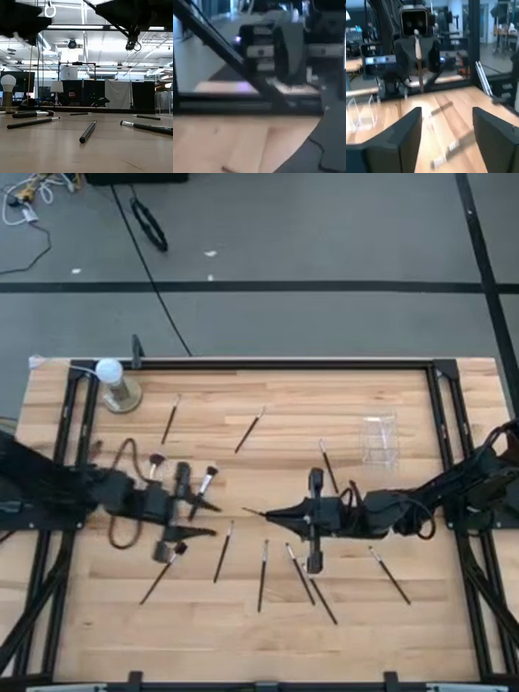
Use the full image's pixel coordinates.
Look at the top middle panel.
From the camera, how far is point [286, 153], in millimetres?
462 millimetres
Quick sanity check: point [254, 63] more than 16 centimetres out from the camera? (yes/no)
Yes
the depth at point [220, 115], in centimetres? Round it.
60 centimetres
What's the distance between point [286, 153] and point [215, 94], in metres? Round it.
0.24 metres
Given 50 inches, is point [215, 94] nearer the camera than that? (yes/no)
Yes
